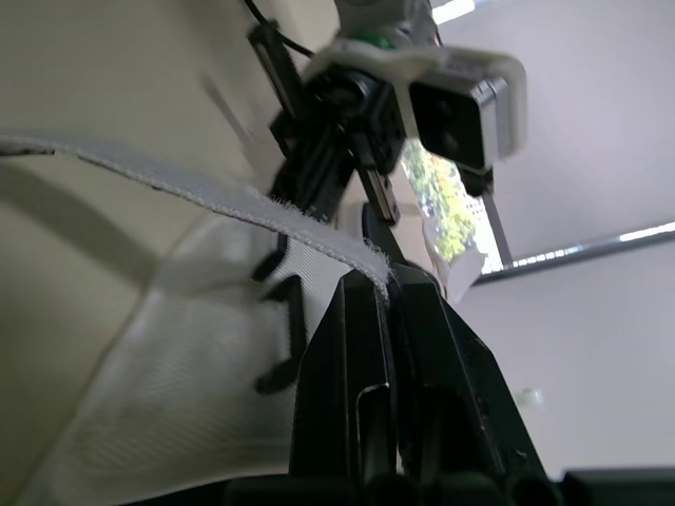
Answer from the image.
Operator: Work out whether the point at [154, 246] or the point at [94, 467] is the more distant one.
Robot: the point at [154, 246]
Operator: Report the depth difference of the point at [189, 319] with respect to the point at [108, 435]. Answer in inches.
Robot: ~1.5 inches
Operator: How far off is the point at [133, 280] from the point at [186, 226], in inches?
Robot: ~1.3 inches
